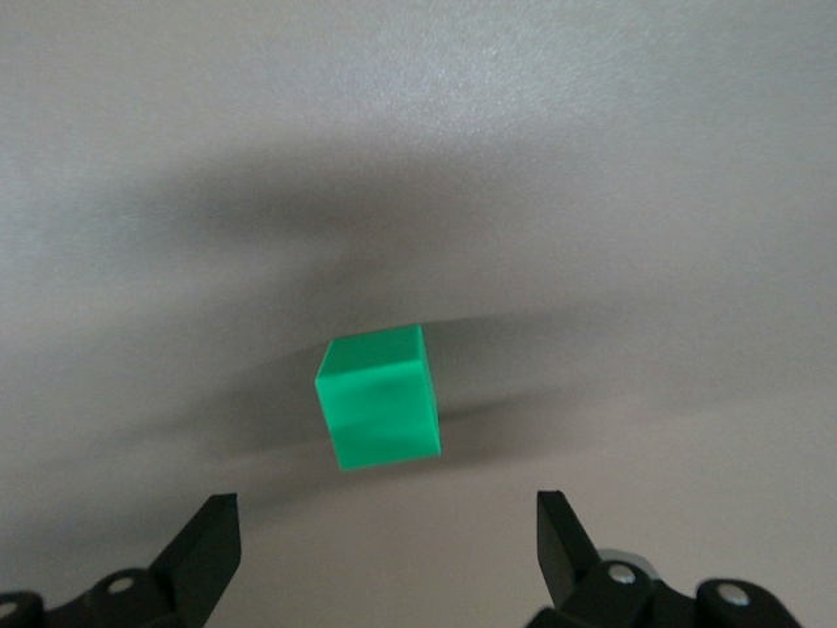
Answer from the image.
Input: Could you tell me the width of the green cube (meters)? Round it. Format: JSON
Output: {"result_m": 0.03}
